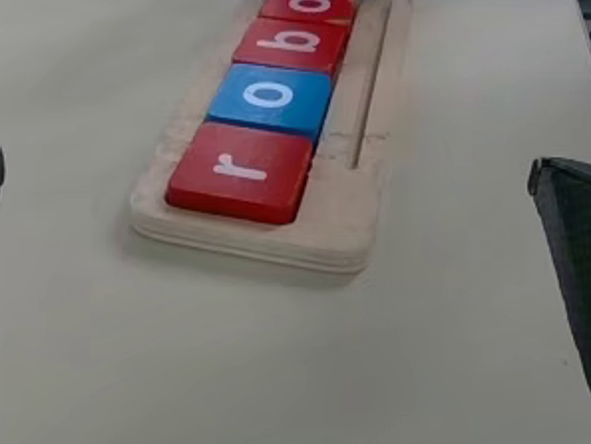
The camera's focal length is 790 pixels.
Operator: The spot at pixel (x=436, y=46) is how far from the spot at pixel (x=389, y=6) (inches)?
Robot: 0.9 in
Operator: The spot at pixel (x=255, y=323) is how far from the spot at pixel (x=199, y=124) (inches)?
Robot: 2.5 in
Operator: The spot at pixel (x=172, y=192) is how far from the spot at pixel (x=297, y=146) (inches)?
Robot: 1.4 in
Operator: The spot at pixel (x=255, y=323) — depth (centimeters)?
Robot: 16.2 cm
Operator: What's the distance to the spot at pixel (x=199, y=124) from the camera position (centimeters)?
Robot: 20.4 cm
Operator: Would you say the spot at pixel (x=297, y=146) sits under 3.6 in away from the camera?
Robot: no
